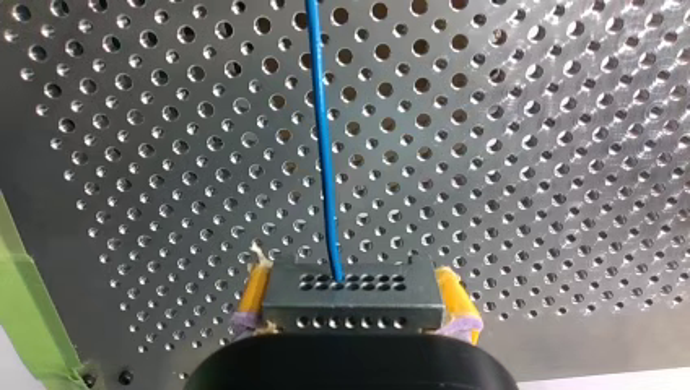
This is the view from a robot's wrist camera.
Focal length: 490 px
Say the depth of the point at (295,129). (in cm)
Answer:
Somewhere near 27.9 cm.
What's the range from the camera to the point at (227,160)? (in cm)
Answer:
Estimated at 28.8 cm.
distance camera the point at (200,238)
(in cm)
Answer:
Close to 31.4 cm.
What distance is the point at (445,114) from the camera at? (in cm)
Answer:
The depth is 27.5 cm.
Give me the depth of the point at (428,41). (in cm)
Answer:
Approximately 25.7 cm.
